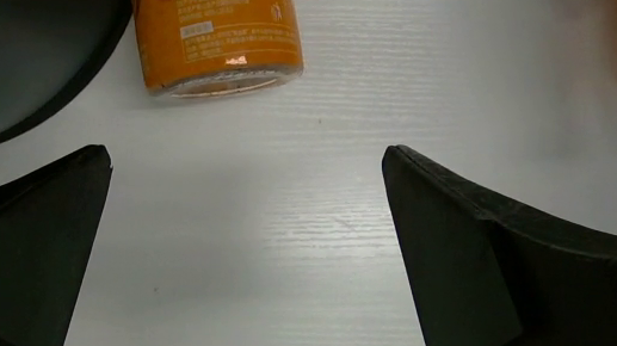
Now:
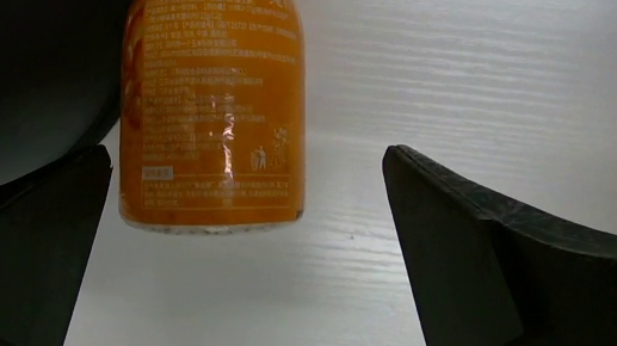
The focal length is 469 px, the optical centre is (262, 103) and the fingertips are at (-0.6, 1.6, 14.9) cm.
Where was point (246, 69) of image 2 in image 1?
out of view
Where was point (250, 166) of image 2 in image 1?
[271, 17]
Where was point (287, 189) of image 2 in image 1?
[295, 39]
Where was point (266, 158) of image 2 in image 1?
[281, 12]
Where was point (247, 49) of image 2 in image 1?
out of view
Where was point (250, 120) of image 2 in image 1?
out of view
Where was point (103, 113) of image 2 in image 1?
[106, 34]
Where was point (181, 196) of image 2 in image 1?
[223, 43]
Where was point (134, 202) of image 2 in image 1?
[172, 63]
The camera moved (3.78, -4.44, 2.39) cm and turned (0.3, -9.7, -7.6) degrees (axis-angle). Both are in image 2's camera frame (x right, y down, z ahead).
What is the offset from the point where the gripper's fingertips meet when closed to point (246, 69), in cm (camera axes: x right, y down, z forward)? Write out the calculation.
Match in image 1: out of view, so can't triangulate
Depth by eye: about 13.7 cm
Right of the camera = (x - centre x) * depth / focal length = (246 - 262) * 13.7 / 469 = -0.5 cm
Down from the camera = (y - centre y) * depth / focal length = (69 - 103) * 13.7 / 469 = -1.0 cm
From the fingertips = (right, down, depth) - fingertips = (-0.5, -1.0, 13.7) - (-0.6, 1.6, 14.9) = (0.1, -2.6, -1.2) cm
Between the fingers? no
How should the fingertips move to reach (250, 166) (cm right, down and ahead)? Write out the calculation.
Match in image 1: (271, 17)
Lens distortion: small
Corrected for the turn = (271, 17) rotated by (-0.3, 9.7, 7.6) degrees = (363, 25)
Disparity in y = 25 - 166 = -141 px
Pixels from centre = 25 - 103 = -78 px
Depth = (focal length * move down - pixels from centre * move ahead) / disparity = (469 * (-4.44) - (-78) * 2.39) / (-141) = (-2082.36 - (-186.42)) / (-141) = -1895.94 / (-141) = 13.4 cm
Right of the camera = (x - centre x) * depth / focal length = (250 - 262) * 13.4 / 469 = -0.3 cm
Down from the camera = (y - centre y) * depth / focal length = (166 - 103) * 13.4 / 469 = 1.8 cm
From the fingertips = (right, down, depth) - fingertips = (-0.3, 1.8, 13.4) - (-0.6, 1.6, 14.9) = (0.3, 0.2, -1.5) cm
Between the fingers? maybe
